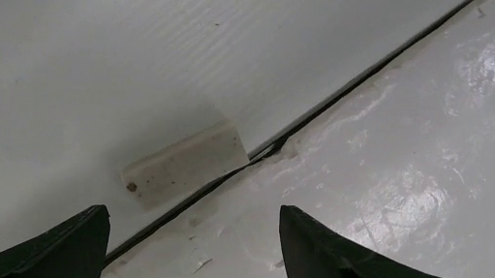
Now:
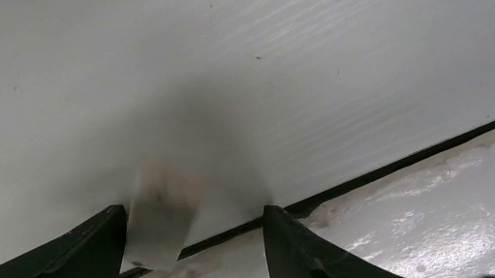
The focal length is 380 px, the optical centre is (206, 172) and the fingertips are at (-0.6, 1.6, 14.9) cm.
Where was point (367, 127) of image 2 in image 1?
[310, 68]
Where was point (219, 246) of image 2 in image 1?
[213, 192]
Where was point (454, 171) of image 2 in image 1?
[382, 91]
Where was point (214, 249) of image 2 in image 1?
[209, 195]
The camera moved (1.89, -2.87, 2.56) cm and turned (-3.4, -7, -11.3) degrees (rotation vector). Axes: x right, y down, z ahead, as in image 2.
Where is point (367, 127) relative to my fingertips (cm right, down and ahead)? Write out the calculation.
In image 1: (310, 68)
Lens distortion: small
With the camera's turn undone = (310, 68) rotated by (3.4, 7, 11.3) degrees = (386, 67)
Shift in y = 67 − 127 = -60 px
Pixels from centre = 67 − 172 = -105 px
Depth = (focal length × move down − pixels from centre × move ahead) / shift = (380 × (-2.87) − (-105) × 2.56) / (-60) = (-1090.6 − (-268.8)) / (-60) = -821.8 / (-60) = 13.7 cm
Right of the camera = (x − centre x) × depth / focal length = (367 − 206) × 13.7 / 380 = 5.8 cm
Down from the camera = (y − centre y) × depth / focal length = (127 − 172) × 13.7 / 380 = -1.6 cm
Offset = (right, down, depth) − fingertips = (5.8, -1.6, 13.7) − (-0.6, 1.6, 14.9) = (6.4, -3.2, -1.2) cm
Between the fingers? no
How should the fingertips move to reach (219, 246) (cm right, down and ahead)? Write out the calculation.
In image 1: (213, 192)
Lens distortion: small
With the camera's turn undone = (213, 192) rotated by (3.4, 7, 11.3) degrees = (258, 175)
Shift in y = 175 − 246 = -71 px
Pixels from centre = 175 − 172 = 3 px
Depth = (focal length × move down − pixels from centre × move ahead) / shift = (380 × (-2.87) − 3 × 2.56) / (-71) = (-1090.6 − 7.68) / (-71) = -1098.28 / (-71) = 15.5 cm
Right of the camera = (x − centre x) × depth / focal length = (219 − 206) × 15.5 / 380 = 0.5 cm
Down from the camera = (y − centre y) × depth / focal length = (246 − 172) × 15.5 / 380 = 3.0 cm
Offset = (right, down, depth) − fingertips = (0.5, 3.0, 15.5) − (-0.6, 1.6, 14.9) = (1.1, 1.4, 0.6) cm
Between the fingers? maybe
